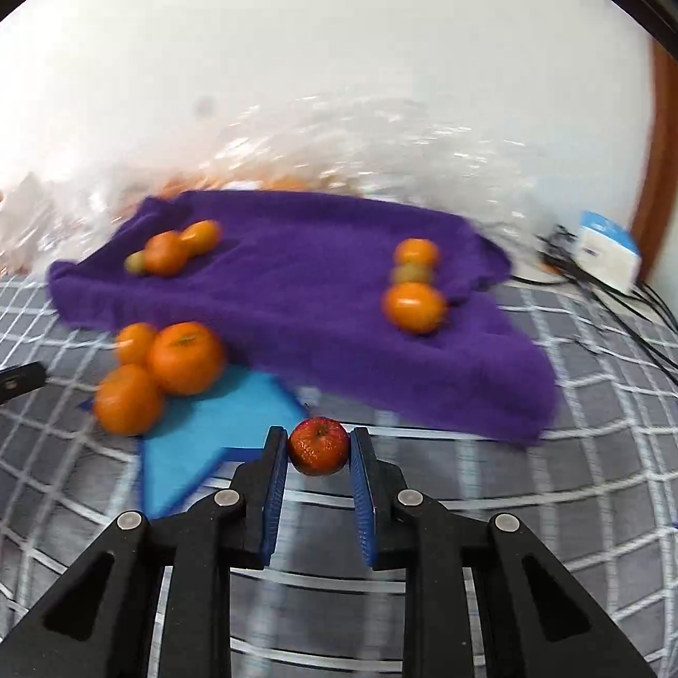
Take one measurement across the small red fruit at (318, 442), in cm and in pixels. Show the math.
True size ≈ 2.1 cm
Opposite edges: (318, 416), (318, 475)
Size in the image = 475 - 416 = 59 px
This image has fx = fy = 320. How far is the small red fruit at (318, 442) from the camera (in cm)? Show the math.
Depth = focal length · true size / size in the image = 320 · 2.1 / 59 = 11.4 cm
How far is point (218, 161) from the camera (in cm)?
36.9
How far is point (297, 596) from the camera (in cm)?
10.3
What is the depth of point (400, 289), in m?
0.20
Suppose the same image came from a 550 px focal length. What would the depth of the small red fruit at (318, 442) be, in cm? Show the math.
Depth = focal length · true size / size in the image = 550 · 2.1 / 59 = 19.6 cm
